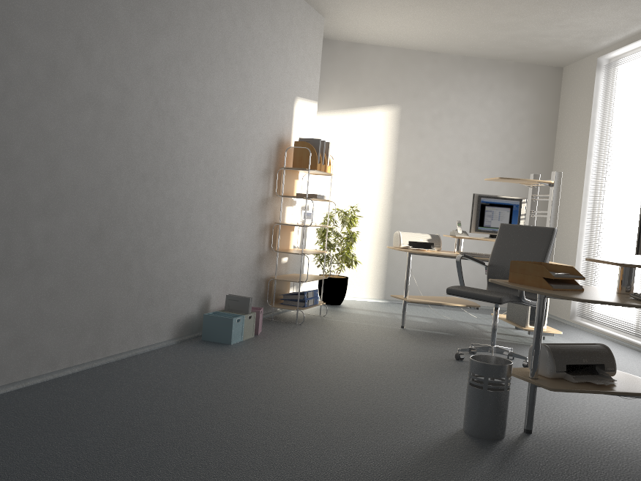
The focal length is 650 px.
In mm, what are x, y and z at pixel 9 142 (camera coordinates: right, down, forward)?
(-1492, -471, 3165)

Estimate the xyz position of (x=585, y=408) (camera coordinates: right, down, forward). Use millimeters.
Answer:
(1559, 989, 3763)

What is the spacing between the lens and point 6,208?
3185 millimetres

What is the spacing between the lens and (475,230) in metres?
6.15

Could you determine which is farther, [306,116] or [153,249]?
[306,116]

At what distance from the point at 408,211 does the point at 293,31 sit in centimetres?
266

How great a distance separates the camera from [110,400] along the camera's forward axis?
325 cm

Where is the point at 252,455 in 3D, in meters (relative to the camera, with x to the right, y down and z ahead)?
(-0.28, 0.89, 2.68)

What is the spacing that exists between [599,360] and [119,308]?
2.80 metres

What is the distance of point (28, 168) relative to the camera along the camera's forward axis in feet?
10.8

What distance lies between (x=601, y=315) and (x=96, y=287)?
527cm

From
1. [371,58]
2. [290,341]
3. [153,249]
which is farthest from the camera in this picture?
[371,58]

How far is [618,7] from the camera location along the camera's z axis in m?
5.58

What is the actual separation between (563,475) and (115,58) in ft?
10.5

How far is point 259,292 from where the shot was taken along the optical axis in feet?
19.3

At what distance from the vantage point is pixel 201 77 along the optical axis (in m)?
4.67

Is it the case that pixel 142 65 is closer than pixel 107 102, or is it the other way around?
pixel 107 102

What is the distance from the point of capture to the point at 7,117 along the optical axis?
314 centimetres

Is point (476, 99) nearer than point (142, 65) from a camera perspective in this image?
No

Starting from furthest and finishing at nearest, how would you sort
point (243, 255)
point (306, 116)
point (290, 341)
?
point (306, 116), point (243, 255), point (290, 341)

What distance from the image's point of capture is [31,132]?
10.8ft

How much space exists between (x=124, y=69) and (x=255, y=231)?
2.12 m

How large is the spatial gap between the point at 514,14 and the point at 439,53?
66.0 inches
